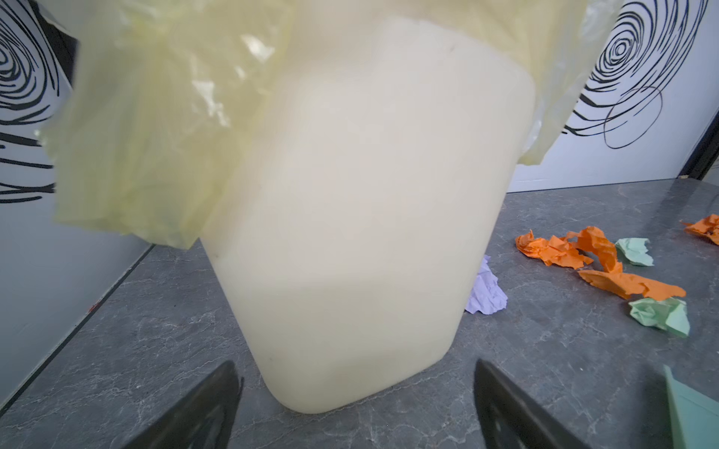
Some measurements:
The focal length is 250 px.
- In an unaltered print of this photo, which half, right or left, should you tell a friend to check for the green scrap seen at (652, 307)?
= right
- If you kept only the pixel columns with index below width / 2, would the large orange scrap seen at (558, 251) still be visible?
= no
